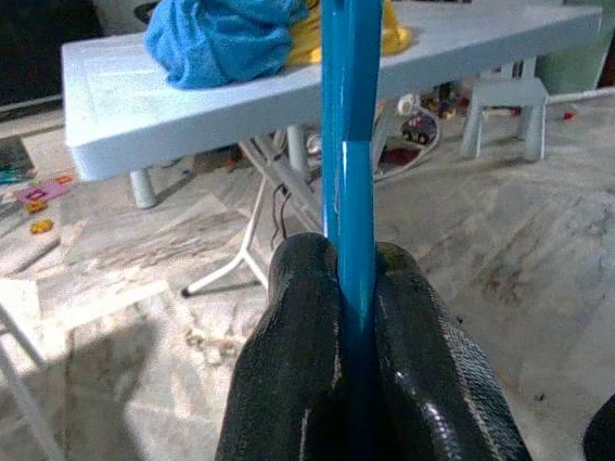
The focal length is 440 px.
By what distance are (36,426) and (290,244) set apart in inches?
37.28

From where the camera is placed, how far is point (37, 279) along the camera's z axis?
1.448 meters

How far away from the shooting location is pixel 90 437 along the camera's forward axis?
0.946m

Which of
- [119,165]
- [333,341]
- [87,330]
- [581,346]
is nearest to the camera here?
[333,341]

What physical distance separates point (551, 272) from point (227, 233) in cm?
102.7

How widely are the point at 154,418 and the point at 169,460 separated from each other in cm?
11.4

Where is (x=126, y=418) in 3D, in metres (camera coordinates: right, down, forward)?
(-0.397, 0.412, 0.975)

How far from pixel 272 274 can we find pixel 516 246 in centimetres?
142.0

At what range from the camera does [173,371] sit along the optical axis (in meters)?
1.071

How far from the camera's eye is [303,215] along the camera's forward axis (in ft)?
4.051

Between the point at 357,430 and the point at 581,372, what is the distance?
110.5 cm

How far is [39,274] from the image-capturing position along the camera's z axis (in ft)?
4.803

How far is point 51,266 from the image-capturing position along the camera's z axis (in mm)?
1499

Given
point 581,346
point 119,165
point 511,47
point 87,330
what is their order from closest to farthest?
point 119,165, point 511,47, point 581,346, point 87,330

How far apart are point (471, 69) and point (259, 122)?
309 mm

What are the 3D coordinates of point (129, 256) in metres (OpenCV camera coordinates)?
(-0.594, 0.088, 1.501)

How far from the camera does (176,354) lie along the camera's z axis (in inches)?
43.97

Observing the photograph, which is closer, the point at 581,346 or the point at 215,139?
the point at 215,139

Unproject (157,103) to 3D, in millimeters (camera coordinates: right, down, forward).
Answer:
(-162, -137, 487)

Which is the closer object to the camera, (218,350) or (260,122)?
(260,122)

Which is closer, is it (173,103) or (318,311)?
(318,311)

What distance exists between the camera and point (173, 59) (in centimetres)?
50.8

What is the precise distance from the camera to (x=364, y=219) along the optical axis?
77 millimetres
